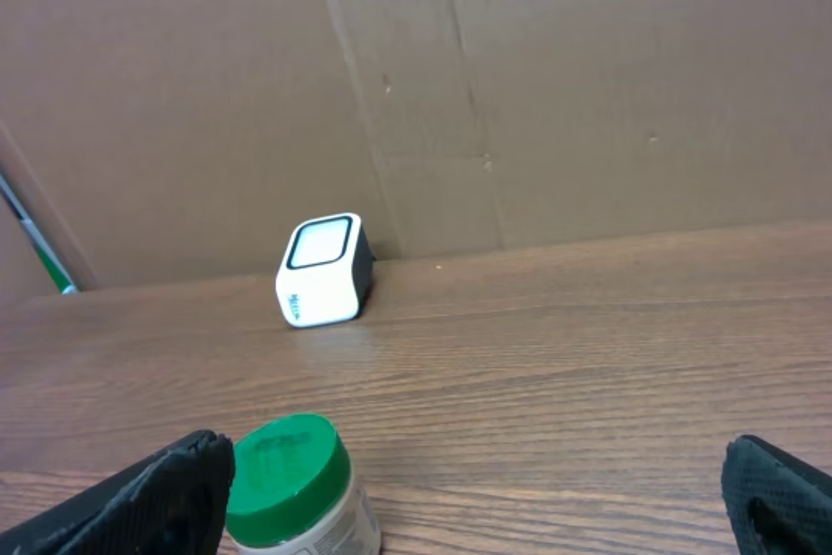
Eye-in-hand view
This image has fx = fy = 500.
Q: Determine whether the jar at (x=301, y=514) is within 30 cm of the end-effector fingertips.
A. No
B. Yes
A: B
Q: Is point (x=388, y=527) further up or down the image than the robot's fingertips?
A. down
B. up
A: A
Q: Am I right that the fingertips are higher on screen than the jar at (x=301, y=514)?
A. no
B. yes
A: B
